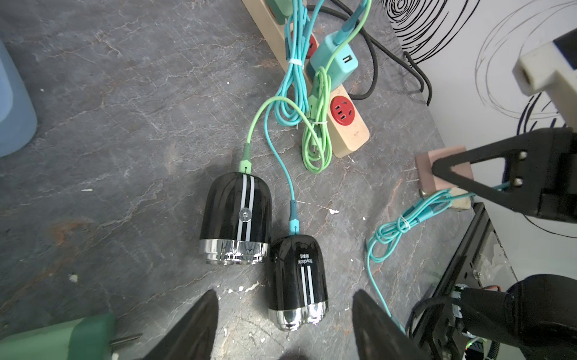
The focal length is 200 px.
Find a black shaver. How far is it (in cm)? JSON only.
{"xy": [235, 231], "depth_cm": 15.0}
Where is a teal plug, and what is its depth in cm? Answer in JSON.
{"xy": [345, 63], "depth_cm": 20.4}
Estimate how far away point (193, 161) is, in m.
0.179
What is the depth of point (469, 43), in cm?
44.2
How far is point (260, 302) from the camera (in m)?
0.180
